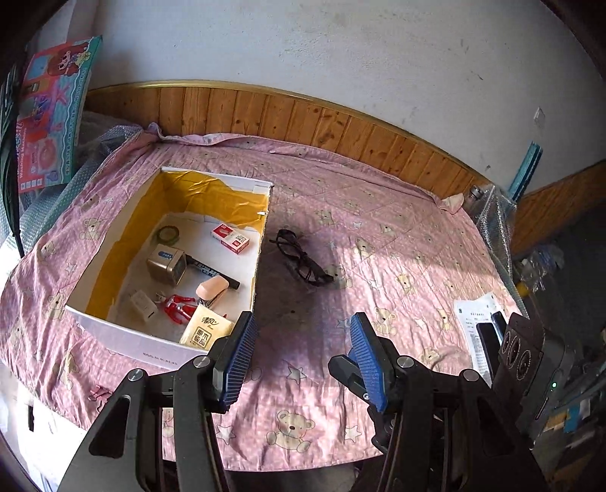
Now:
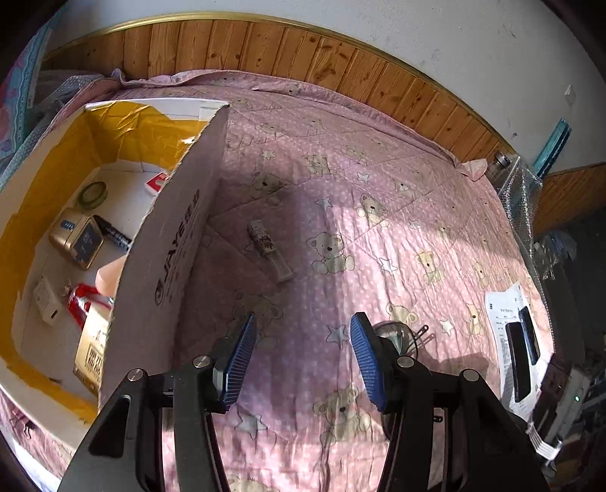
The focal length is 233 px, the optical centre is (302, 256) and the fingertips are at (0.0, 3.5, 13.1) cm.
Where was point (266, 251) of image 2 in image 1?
[298, 276]
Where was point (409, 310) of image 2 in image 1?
[391, 311]
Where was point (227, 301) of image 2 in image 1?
[278, 305]
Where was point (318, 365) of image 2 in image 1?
[332, 340]
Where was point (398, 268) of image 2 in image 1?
[382, 286]
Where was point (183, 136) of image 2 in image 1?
[240, 201]
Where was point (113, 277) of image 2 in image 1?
[212, 289]
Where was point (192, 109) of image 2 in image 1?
[248, 185]
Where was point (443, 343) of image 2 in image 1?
[417, 333]
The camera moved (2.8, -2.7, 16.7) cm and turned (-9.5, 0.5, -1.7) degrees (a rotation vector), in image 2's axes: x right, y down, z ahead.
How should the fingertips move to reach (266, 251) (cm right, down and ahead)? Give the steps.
In image 1: (298, 276)
Lens distortion: small
Corrected for the turn = (298, 276) rotated by (9.5, -0.5, 1.7) degrees = (296, 237)
Shift in x = 296 - 266 = 30 px
Pixels from centre = 296 - 302 = -6 px
Depth = (focal length × move right - pixels from centre × move ahead) / shift = (233 × 2.8 - (-6) × 16.7) / 30 = (652.4 - (-100.2)) / 30 = 752.6 / 30 = 25.1 cm
Right of the camera = (x - centre x) × depth / focal length = (266 - 302) × 25.1 / 233 = -3.9 cm
Down from the camera = (y - centre y) × depth / focal length = (251 - 256) × 25.1 / 233 = -0.5 cm
From the fingertips = (right, down, depth) - fingertips = (-3.9, -0.5, 25.1) - (0.0, 3.5, 13.1) = (-3.9, -4.0, 12.0) cm
Between the fingers? no
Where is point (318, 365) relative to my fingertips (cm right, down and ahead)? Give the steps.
In image 1: (332, 340)
Lens distortion: small
Corrected for the turn = (332, 340) rotated by (9.5, -0.5, 1.7) degrees = (327, 299)
Shift in y = 299 - 365 = -66 px
Pixels from centre = 299 - 256 = 43 px
Depth = (focal length × move down - pixels from centre × move ahead) / shift = (233 × (-2.7) - 43 × 16.7) / (-66) = (-629.1 - 718.1) / (-66) = -1347.2 / (-66) = 20.4 cm
Right of the camera ≈ 1.5 cm
Down from the camera ≈ 10.3 cm
From the fingertips = (right, down, depth) - fingertips = (1.5, 10.3, 20.4) - (0.0, 3.5, 13.1) = (1.5, 6.8, 7.3) cm
Between the fingers? no
